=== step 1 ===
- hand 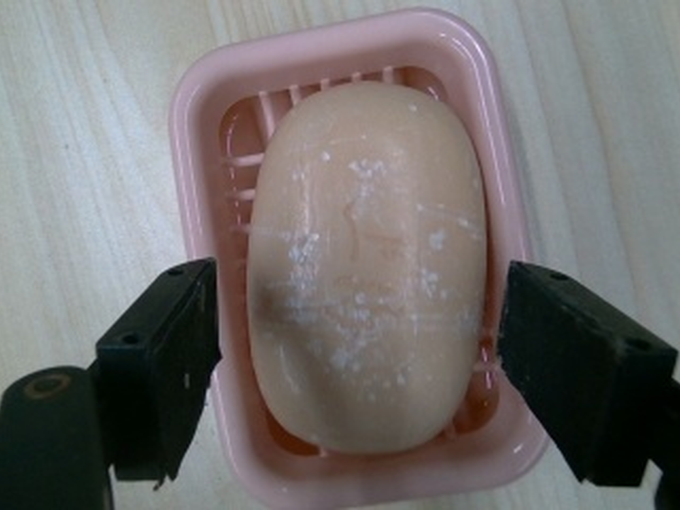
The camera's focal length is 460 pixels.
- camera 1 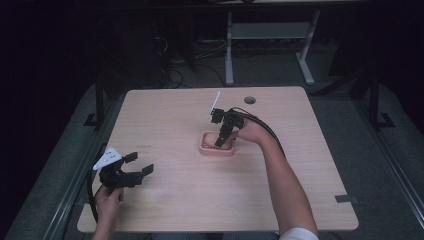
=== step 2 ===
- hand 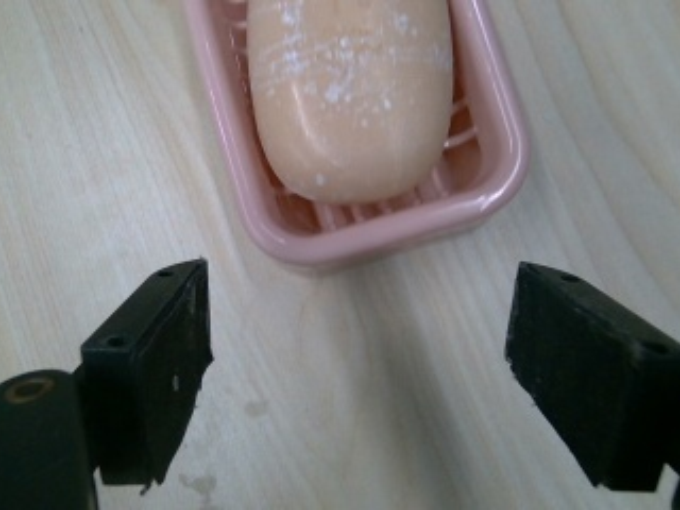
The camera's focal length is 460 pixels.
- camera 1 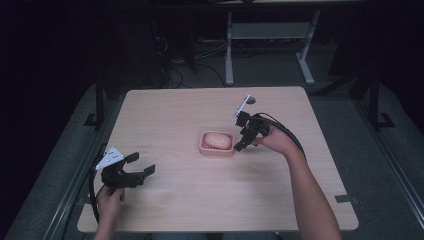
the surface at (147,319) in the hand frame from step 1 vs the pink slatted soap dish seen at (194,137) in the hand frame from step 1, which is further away My answer is the pink slatted soap dish seen at (194,137) in the hand frame from step 1.
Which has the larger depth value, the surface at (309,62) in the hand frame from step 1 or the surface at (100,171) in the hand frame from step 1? the surface at (100,171) in the hand frame from step 1
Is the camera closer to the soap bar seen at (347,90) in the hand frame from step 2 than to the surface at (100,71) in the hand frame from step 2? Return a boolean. True
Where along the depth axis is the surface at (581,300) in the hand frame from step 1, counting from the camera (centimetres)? Roughly 7.7 cm from the viewpoint.
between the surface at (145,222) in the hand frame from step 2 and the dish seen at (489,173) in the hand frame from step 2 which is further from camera The surface at (145,222) in the hand frame from step 2 is deeper.
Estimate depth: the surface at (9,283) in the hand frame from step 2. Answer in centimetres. That's 16.4 cm.
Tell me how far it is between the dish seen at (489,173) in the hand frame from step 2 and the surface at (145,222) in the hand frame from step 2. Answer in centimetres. About 11.9 cm, straight-line.
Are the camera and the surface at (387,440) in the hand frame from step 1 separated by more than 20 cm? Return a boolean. False
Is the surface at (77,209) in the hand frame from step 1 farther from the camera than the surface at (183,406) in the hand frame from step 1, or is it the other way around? My answer is the surface at (77,209) in the hand frame from step 1.
